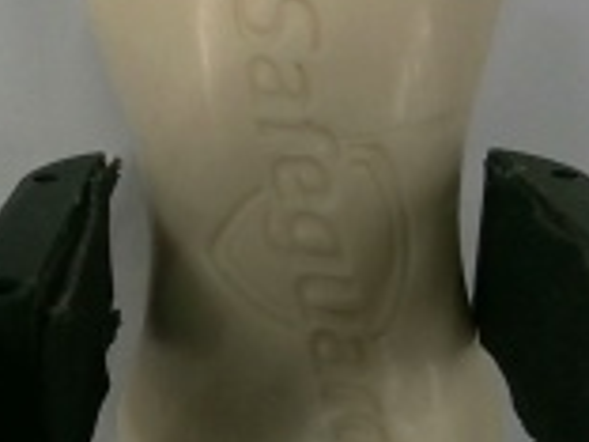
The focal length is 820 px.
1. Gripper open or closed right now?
Open, jaws apart
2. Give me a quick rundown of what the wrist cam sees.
A cream-colored, glossy object with a narrowed middle sits between two dark gripper fingers. It has lettering and a shield-like outline pressed into its surface. The background is plain grey.
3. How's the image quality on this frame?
It's low-res and soft, with dim lighting and a few glossy highlights.
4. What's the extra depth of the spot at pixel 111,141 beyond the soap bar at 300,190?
Compared with the soap bar at 300,190, the spot at pixel 111,141 is farther from the lens by 3.5 cm.
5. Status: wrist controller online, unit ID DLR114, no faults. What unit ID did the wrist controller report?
DLR114
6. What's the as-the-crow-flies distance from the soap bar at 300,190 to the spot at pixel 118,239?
The soap bar at 300,190 and the spot at pixel 118,239 are 3.3 cm apart.
